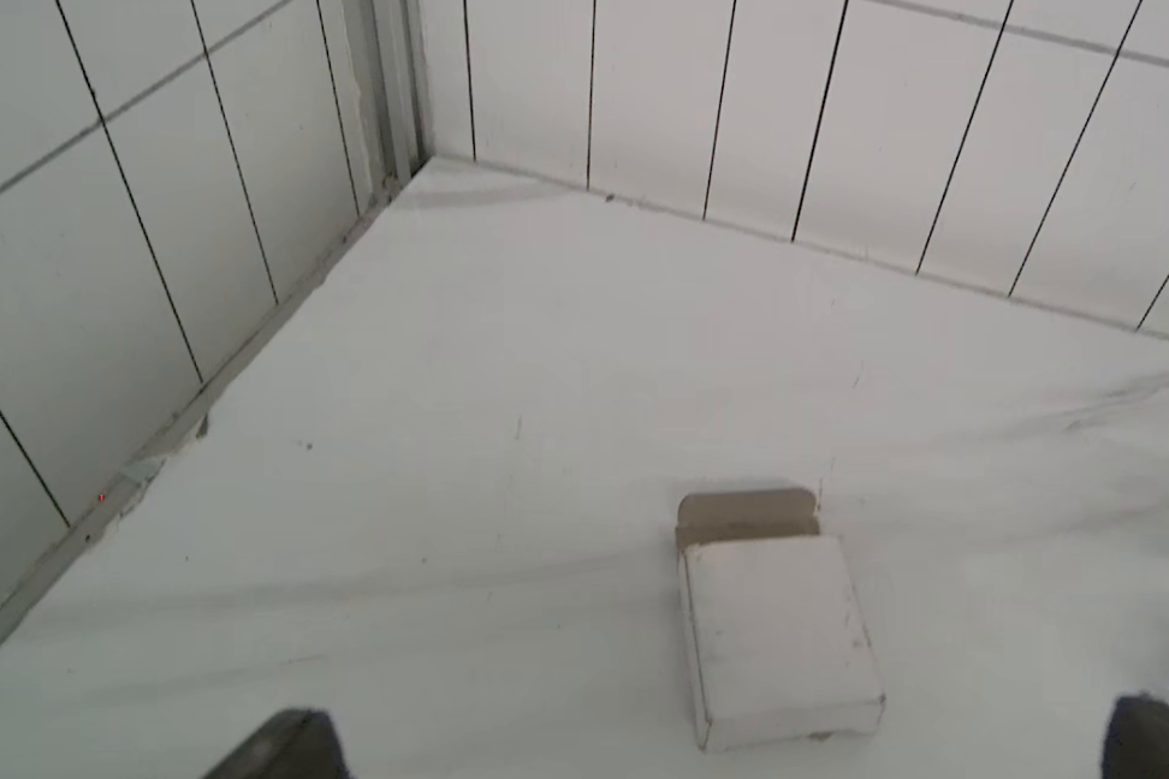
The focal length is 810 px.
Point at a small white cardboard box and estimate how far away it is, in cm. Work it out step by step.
Location: (782, 656)
Opposite edges: (691, 648), (865, 628)
Span in the image = √((865 - 691)² + (648 - 628)²) = 175 px
True span ≈ 6.1 cm
Depth = focal length · true span / span in the image = 810 · 6.1 / 175 = 28.2 cm
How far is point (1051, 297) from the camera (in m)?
0.475
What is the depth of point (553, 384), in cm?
36.9
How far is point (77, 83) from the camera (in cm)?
31.4
